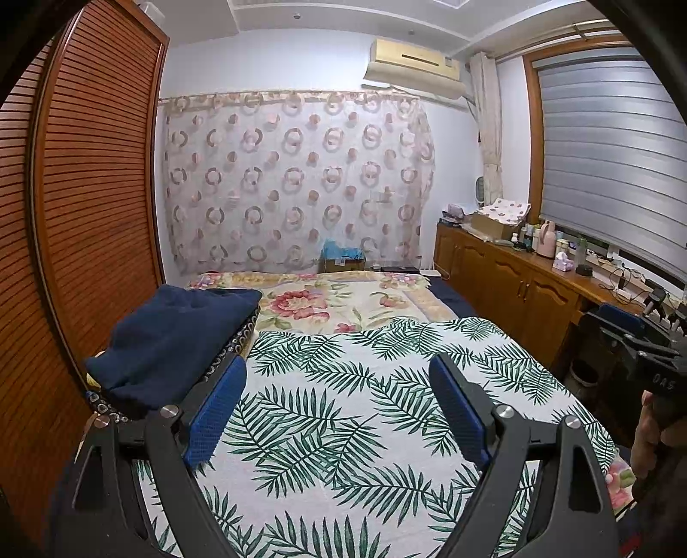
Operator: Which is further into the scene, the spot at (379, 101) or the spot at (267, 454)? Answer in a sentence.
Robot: Looking at the spot at (379, 101) and the spot at (267, 454), the one further back is the spot at (379, 101).
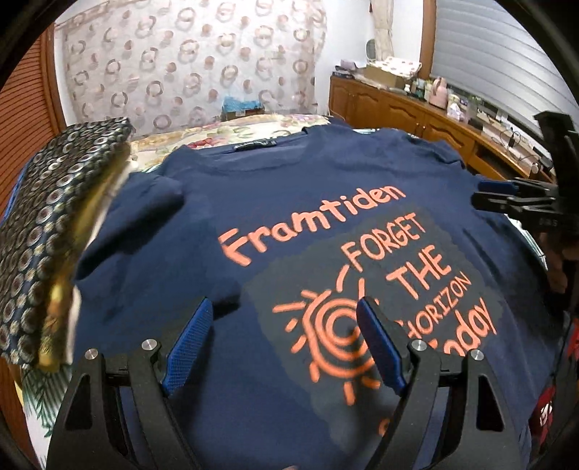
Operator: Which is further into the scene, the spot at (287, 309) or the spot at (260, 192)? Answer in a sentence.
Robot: Looking at the spot at (287, 309) and the spot at (260, 192), the one further back is the spot at (260, 192).
